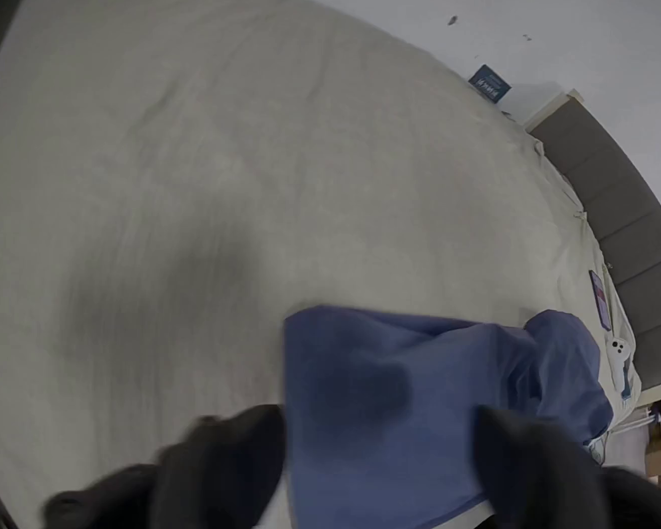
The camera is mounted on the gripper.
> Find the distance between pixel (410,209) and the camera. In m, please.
0.281
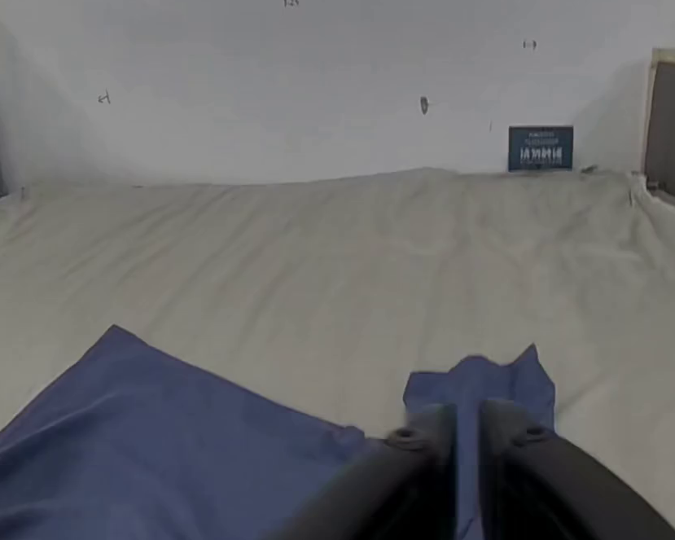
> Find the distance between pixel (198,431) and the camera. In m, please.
0.479
